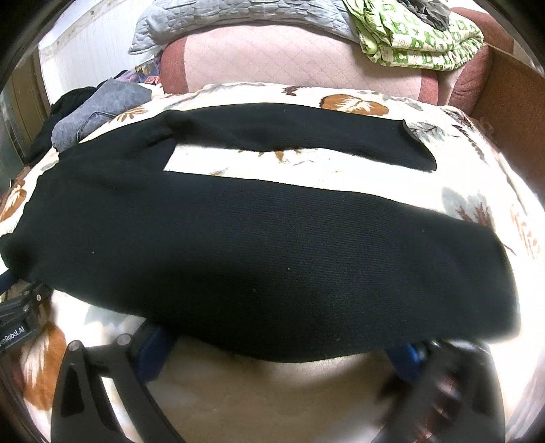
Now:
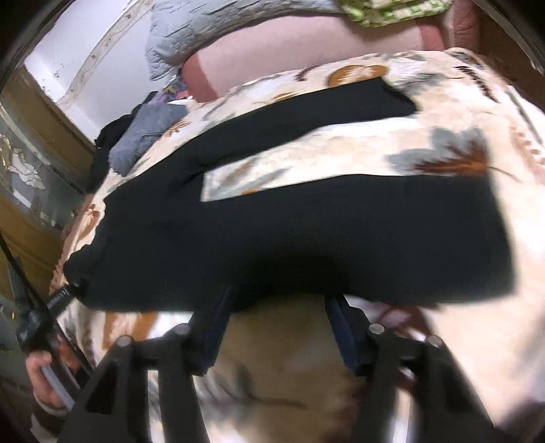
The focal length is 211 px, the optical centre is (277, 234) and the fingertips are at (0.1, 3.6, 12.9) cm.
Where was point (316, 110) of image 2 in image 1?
[312, 126]
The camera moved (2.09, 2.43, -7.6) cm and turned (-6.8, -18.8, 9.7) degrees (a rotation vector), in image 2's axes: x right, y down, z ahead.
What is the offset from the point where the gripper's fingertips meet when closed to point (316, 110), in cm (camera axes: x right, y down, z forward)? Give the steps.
In image 1: (312, 126)
Lens distortion: too large to triangulate
Estimated depth ~ 23.7 cm
Right of the camera ~ 5.1 cm
Down from the camera ~ -16.2 cm
Offset = (right, down, depth) - fingertips = (5.1, -16.2, 23.7) - (0.1, 3.6, 12.9) = (5.0, -19.8, 10.8) cm
Between the fingers? no
